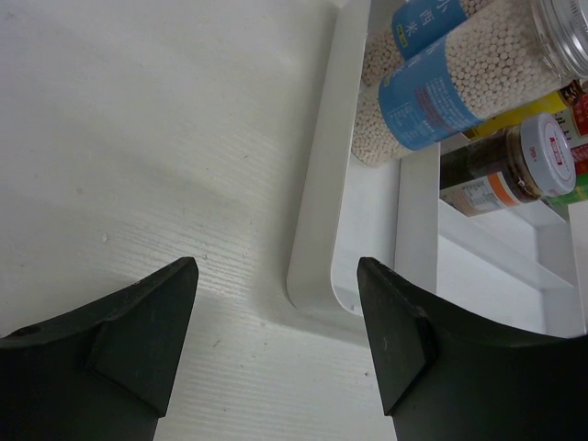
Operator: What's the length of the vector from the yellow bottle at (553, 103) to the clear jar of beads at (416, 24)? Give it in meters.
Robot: 0.127 m
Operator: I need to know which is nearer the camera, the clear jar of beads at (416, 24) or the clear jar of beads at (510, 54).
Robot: the clear jar of beads at (510, 54)
